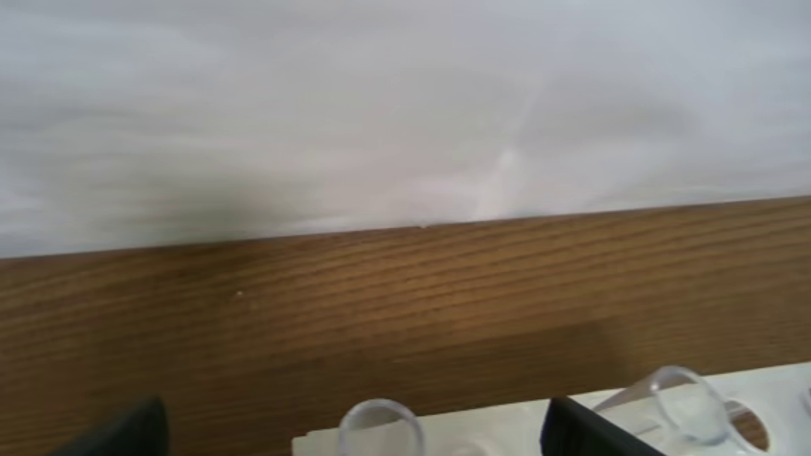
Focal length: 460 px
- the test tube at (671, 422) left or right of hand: Right.
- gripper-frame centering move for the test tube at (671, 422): Right 8.5 cm, down 2.1 cm.
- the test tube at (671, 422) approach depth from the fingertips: 2.6 cm.
